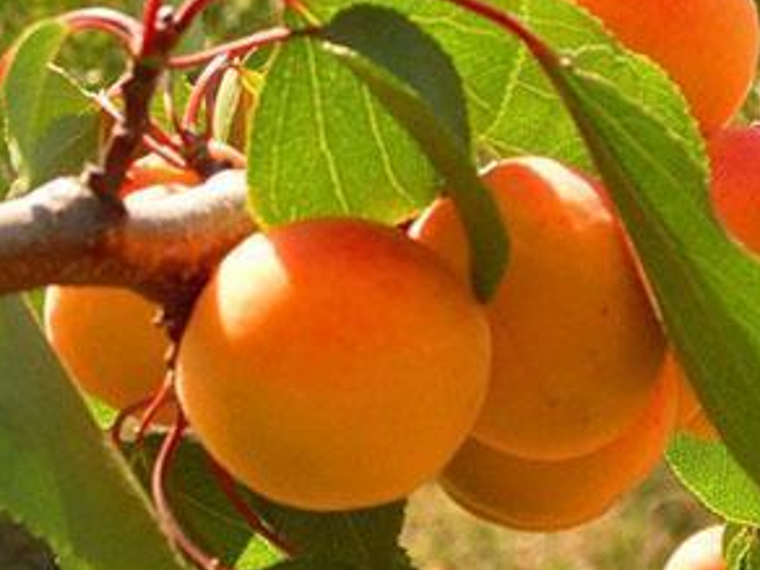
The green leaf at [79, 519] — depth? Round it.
I'd estimate 0.44 m.
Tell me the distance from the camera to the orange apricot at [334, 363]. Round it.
Depth: 0.43 m.
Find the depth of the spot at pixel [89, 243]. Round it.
Roughly 0.44 m.
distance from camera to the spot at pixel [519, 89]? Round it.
Depth: 0.48 m.
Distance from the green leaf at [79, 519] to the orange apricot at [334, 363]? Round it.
That's roughly 0.05 m.
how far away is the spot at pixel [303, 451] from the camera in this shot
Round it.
Its depth is about 0.43 m.
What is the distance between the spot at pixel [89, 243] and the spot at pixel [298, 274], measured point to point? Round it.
I'd say 0.03 m.
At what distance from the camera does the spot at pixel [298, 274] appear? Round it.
I'd estimate 0.43 m.
